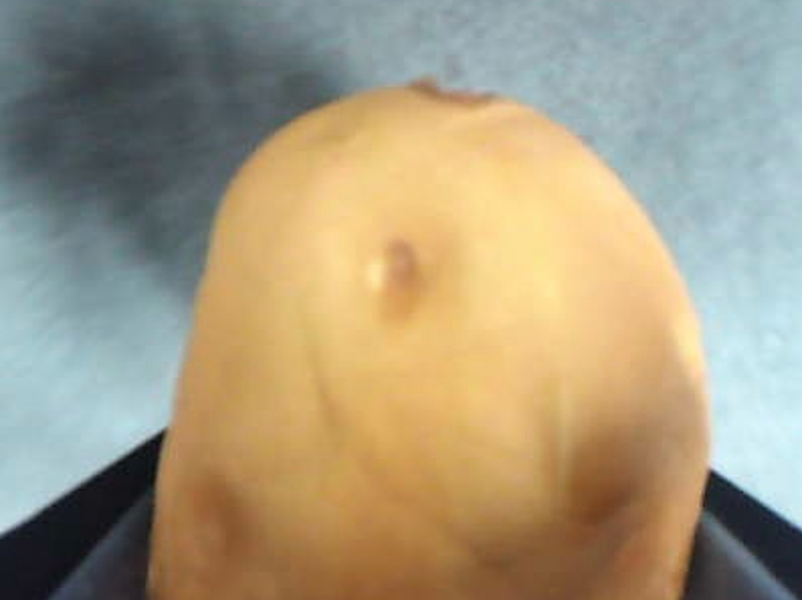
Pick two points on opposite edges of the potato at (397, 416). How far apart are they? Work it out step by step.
Physical size: about 5.2 cm
Edges: (174, 416), (708, 416)
Size in the image = 708 - 174 = 534 px
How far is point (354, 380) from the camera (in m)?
0.078
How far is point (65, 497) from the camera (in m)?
0.102
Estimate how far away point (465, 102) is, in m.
0.092
